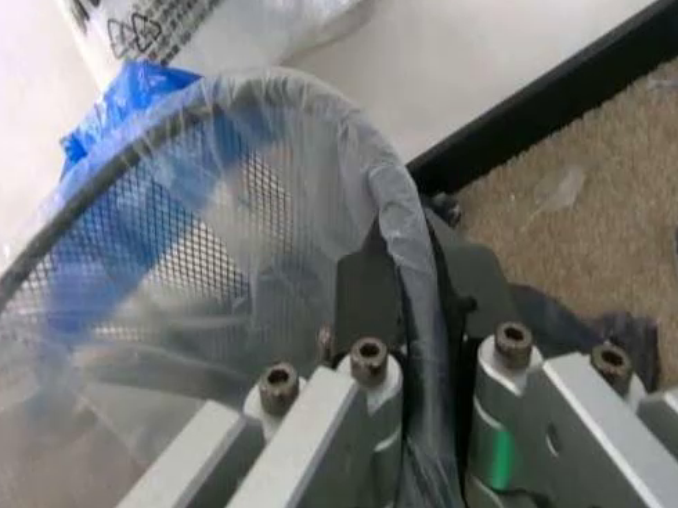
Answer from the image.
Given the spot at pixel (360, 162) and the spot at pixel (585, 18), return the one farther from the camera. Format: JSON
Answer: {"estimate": "spot at pixel (585, 18)"}
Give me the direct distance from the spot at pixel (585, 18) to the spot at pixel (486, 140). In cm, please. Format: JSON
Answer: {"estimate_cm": 11.5}
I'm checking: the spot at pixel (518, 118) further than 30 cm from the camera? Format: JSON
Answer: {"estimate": true}
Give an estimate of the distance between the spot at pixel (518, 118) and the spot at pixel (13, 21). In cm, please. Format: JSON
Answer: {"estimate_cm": 44.3}
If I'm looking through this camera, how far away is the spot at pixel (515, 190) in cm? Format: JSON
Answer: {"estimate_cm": 39.1}
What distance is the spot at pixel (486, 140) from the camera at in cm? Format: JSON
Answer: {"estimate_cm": 42.5}
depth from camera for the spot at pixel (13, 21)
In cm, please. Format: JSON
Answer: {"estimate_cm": 37.6}
